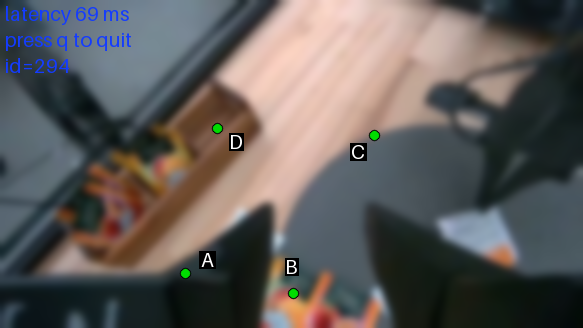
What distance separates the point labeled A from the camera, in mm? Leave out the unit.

59

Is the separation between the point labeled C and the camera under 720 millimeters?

yep

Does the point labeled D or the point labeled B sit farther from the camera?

point labeled D

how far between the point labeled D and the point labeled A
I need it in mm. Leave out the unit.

364

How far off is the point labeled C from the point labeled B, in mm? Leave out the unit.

210

